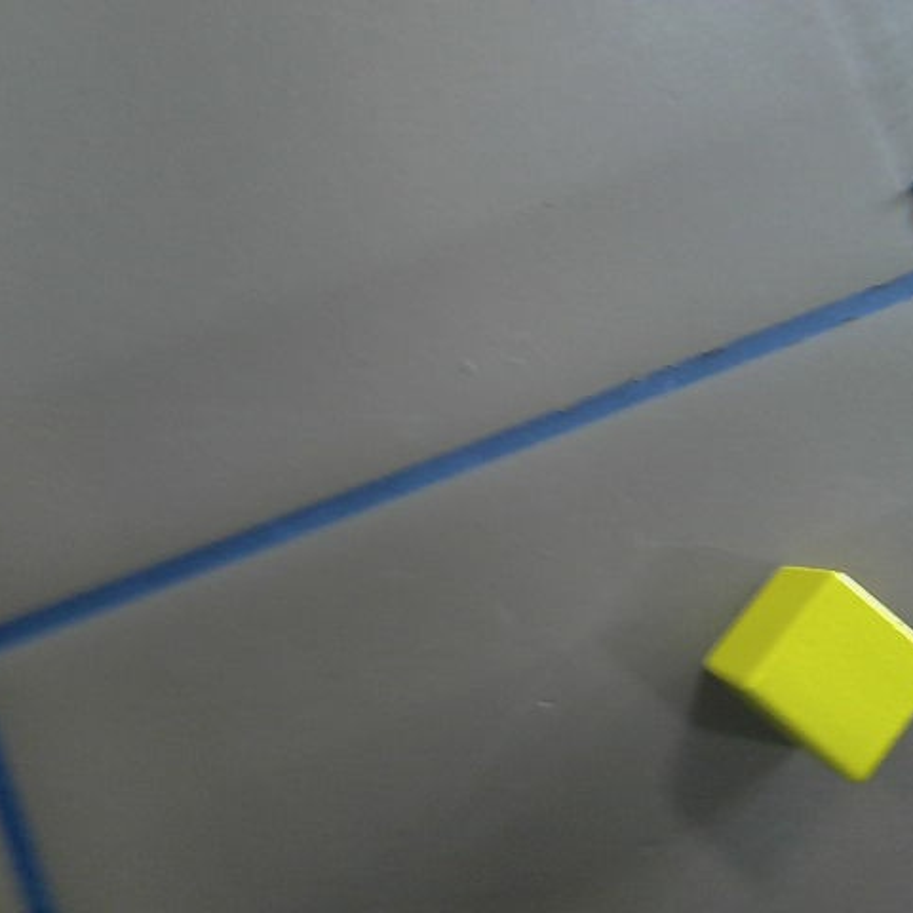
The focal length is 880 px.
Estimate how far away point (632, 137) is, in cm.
35.0
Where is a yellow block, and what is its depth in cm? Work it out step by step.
Position in the image: (815, 651)
Edge pixels: (752, 602), (906, 725)
Size in the image = √((906 − 752)² + (725 − 602)²) = 197 px
Real size ≈ 6.6 cm
Distance from the camera = focal length × real size ÷ size in the image = 880 × 6.6 ÷ 197 = 29.5 cm
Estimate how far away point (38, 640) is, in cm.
31.6
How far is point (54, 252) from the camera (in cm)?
32.9
